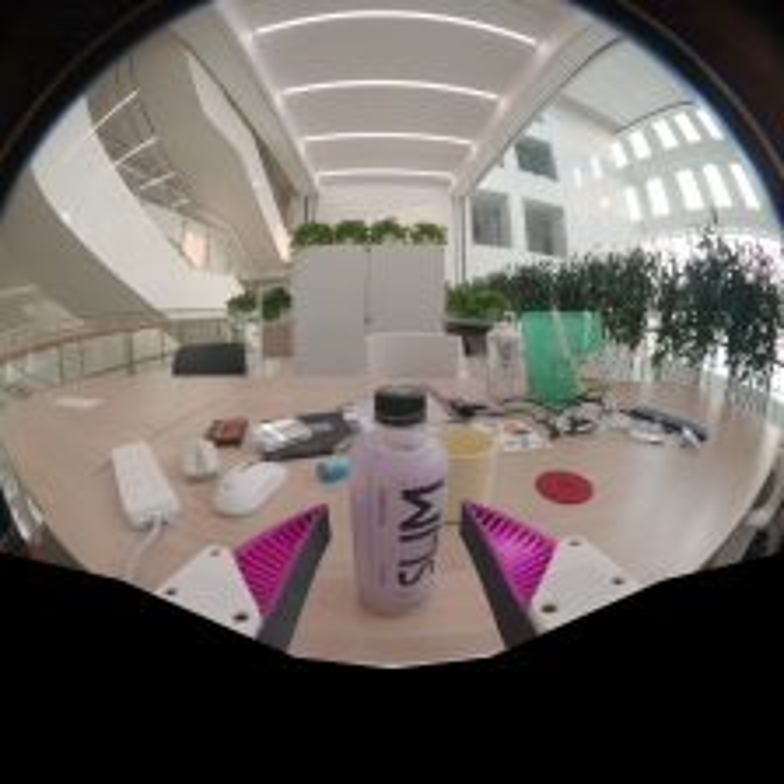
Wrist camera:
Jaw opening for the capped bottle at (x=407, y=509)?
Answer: It measures about 5.7 cm.
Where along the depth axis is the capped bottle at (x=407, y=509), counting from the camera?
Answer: I'd estimate 16.5 cm.
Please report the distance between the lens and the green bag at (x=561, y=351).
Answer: The depth is 75.9 cm.
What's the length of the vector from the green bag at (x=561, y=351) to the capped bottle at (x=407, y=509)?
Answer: 77.3 cm
